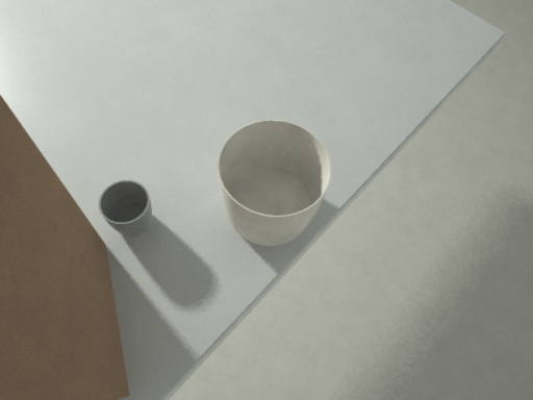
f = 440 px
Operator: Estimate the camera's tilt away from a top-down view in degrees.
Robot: 28
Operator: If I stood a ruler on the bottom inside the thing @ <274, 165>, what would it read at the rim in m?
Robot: 0.080
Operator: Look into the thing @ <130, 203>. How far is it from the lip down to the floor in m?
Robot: 0.044
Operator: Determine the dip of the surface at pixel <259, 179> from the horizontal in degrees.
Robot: 0
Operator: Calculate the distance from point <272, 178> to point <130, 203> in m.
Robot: 0.156
